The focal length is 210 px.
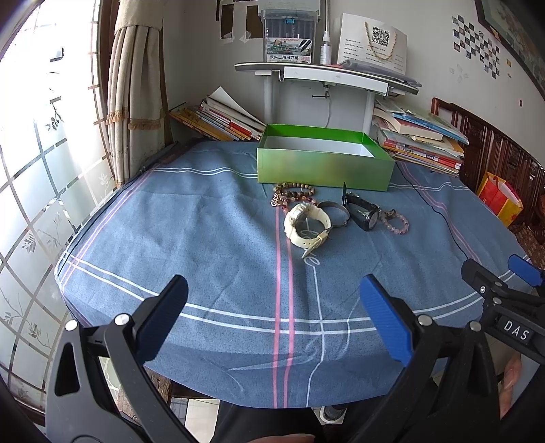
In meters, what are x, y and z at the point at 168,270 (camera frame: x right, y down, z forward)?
(-0.133, 0.069, 0.239)

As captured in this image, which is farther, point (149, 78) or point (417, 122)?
point (417, 122)

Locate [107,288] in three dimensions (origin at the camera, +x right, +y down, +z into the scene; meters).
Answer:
(-0.218, 0.095, 0.202)

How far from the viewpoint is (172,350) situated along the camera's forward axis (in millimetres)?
162

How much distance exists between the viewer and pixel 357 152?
1.758 ft

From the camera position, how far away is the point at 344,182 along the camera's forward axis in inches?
14.73

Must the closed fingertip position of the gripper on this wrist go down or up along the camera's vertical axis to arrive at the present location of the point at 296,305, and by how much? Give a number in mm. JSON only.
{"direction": "down", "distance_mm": 60}

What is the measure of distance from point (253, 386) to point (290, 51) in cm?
68.6

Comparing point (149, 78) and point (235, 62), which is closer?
point (149, 78)

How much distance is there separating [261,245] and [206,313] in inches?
4.59

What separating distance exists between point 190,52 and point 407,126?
0.751 metres

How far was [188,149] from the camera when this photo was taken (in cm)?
57.5

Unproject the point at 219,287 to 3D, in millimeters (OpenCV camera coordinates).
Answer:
(-60, 81, 225)

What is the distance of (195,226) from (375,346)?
0.289 meters

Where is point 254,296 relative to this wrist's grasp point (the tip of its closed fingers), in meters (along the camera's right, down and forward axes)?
(-0.019, 0.053, 0.087)

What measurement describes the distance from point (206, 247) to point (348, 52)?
0.643 meters

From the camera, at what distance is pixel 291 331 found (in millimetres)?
185

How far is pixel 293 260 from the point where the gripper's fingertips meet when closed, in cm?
13.2

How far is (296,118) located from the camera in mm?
705

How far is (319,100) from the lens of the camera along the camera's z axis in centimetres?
65.7

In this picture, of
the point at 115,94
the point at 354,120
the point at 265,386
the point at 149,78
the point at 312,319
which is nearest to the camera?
the point at 265,386

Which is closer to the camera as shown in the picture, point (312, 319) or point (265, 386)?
point (265, 386)

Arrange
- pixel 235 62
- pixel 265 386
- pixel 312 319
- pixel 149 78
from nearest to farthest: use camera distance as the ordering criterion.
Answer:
pixel 265 386, pixel 312 319, pixel 149 78, pixel 235 62

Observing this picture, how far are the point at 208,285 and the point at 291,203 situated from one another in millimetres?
201

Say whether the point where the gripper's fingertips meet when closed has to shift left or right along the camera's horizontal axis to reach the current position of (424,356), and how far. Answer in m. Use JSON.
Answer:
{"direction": "right", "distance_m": 0.050}

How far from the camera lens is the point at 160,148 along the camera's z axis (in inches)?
20.30

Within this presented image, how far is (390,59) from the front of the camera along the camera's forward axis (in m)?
0.436
